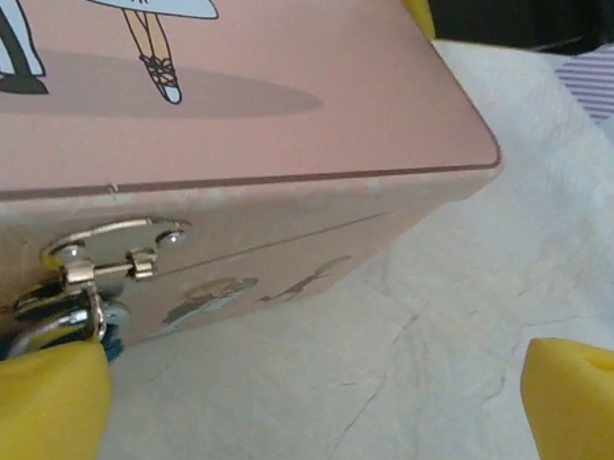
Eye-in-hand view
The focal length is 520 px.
TCP to the pink tin located at 227,116, side/vertical/depth components (inches)? left 0.6 in, up 1.6 in, forward 0.8 in
Left or right of the gripper: the padlock located at 58,324? left
Tell me how to nudge the arm so it's aiming right at the hasp located at 115,243. Measure in inches. left 1.2 in, up 1.1 in
i need the depth for the hasp located at 115,243
Measure in inches. 3.1 in
